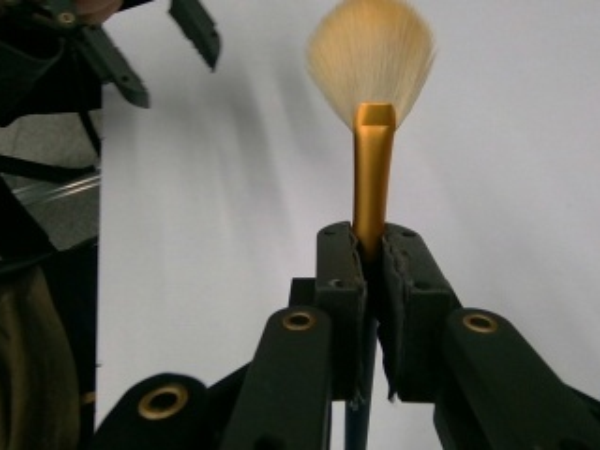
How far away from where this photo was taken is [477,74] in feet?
1.015

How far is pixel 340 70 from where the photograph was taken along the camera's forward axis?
0.296 feet

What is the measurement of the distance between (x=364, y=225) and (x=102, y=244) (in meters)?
0.256

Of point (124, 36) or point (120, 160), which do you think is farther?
point (124, 36)

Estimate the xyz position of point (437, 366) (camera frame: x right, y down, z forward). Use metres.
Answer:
(0.026, 0.026, 0.074)

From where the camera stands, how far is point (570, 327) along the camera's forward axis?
199 millimetres

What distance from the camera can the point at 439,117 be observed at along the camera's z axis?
0.294 metres

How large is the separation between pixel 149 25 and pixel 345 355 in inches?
18.53

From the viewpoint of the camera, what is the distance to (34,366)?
0.354 m

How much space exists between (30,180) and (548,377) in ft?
4.760

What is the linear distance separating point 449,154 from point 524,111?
0.215 ft

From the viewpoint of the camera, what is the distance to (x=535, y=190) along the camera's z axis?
24.4 cm

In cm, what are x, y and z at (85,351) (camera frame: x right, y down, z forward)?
(-19.3, 11.4, 37.8)

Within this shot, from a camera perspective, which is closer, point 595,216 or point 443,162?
point 595,216

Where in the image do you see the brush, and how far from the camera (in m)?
(374,104), 0.085 m

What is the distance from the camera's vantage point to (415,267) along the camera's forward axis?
81 mm

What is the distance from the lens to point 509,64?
0.307m

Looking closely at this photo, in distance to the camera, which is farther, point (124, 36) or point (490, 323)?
point (124, 36)
